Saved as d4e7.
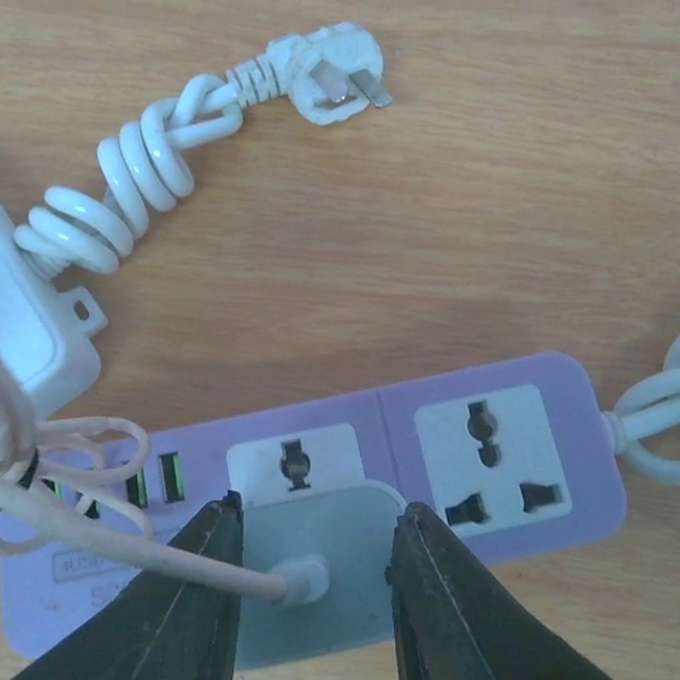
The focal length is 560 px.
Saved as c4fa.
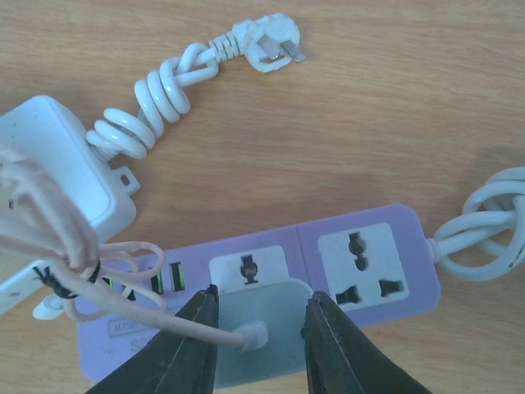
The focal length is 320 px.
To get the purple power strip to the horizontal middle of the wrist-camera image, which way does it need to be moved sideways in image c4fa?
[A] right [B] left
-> [A] right
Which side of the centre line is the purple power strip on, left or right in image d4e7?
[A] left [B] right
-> [A] left
